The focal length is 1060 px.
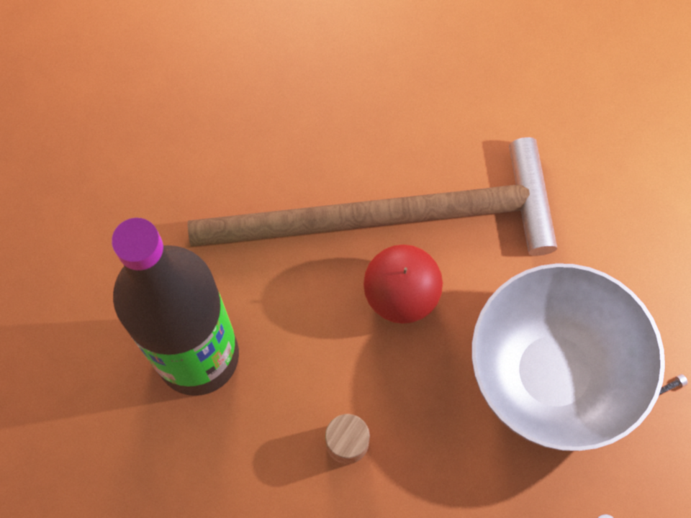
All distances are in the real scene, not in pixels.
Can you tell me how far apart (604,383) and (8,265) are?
557 millimetres

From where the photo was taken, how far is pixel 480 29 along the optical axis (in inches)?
42.23

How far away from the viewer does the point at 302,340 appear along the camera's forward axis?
0.965 metres

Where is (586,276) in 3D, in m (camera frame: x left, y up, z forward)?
(-0.211, -0.015, 0.929)

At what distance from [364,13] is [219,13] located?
0.147 meters

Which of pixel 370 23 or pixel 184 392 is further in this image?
pixel 370 23

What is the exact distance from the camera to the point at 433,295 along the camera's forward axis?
92.7 cm

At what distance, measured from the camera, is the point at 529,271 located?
36.18 inches

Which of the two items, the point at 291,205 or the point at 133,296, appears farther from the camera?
the point at 291,205

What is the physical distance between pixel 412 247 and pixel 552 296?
13.6cm

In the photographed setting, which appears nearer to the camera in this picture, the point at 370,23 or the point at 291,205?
the point at 291,205

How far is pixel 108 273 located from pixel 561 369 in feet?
1.393

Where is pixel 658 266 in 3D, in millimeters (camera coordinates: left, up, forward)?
(-293, -7, 989)

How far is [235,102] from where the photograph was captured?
104.5 centimetres

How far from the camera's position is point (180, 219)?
1.004 metres

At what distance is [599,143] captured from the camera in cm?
103.1

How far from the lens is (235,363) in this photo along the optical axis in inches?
37.33
